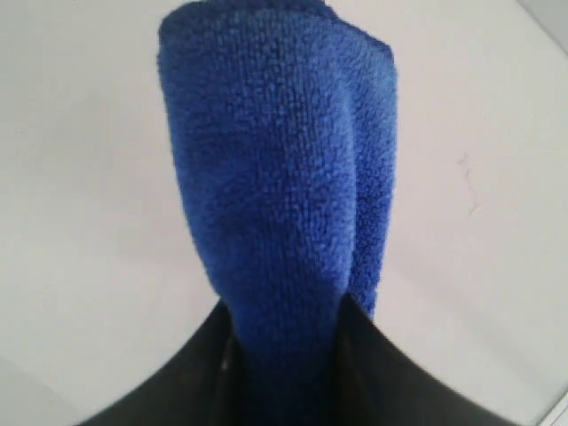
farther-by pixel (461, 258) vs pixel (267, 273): 11.2 cm
